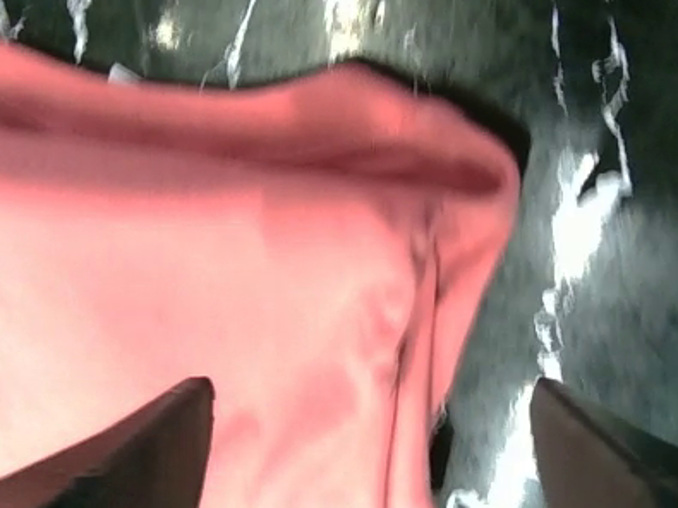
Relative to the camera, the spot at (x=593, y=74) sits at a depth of 151 millimetres.
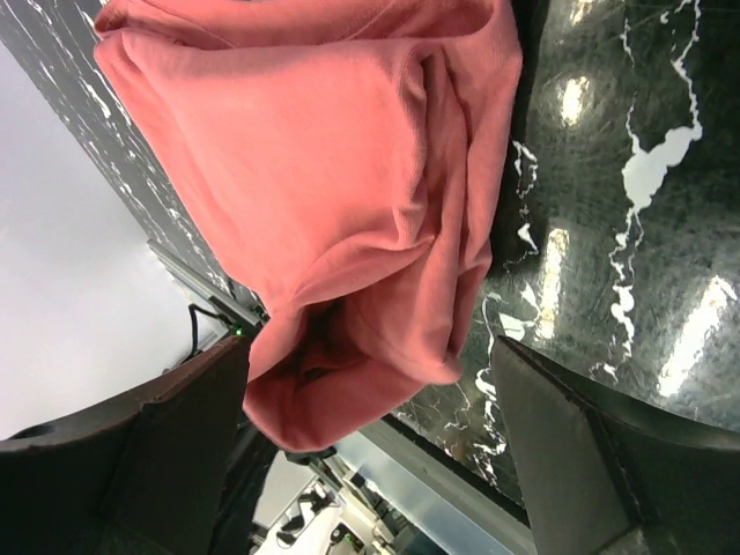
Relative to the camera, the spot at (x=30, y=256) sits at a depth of 693 millimetres.
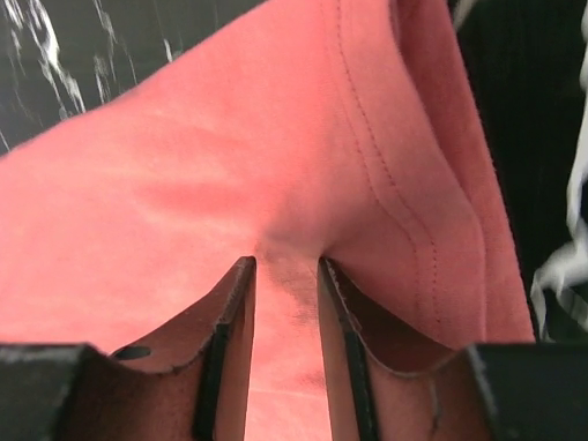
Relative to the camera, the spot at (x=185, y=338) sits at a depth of 83 millimetres.
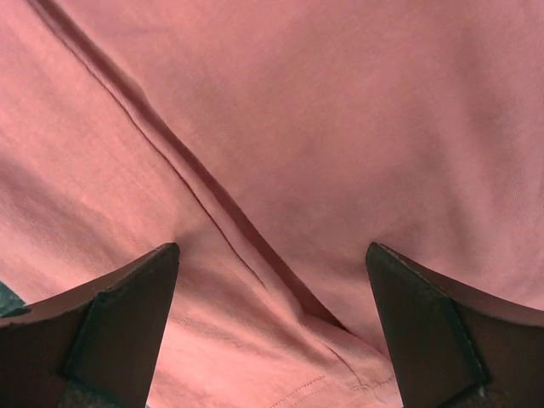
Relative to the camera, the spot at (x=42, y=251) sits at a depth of 157 millimetres.
